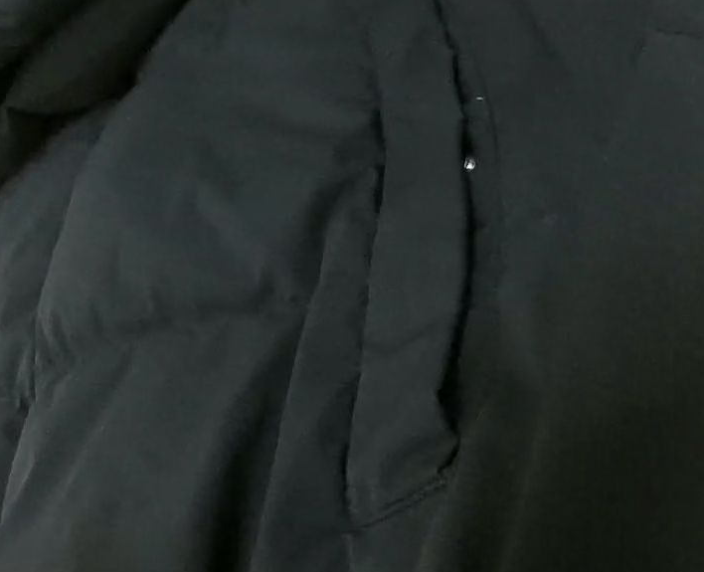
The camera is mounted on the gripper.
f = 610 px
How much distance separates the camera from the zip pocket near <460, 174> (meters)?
The camera is separated from the zip pocket near <460, 174> by 0.164 m.

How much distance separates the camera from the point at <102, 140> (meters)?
The camera is separated from the point at <102, 140> by 0.276 m.

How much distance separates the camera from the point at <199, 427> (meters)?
The camera is separated from the point at <199, 427> by 0.171 m.

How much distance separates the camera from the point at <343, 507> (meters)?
The camera is separated from the point at <343, 507> by 0.143 m.

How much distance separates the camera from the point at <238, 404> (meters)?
The camera is separated from the point at <238, 404> by 0.169 m.

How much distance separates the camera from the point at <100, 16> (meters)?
The camera is separated from the point at <100, 16> by 0.269 m.

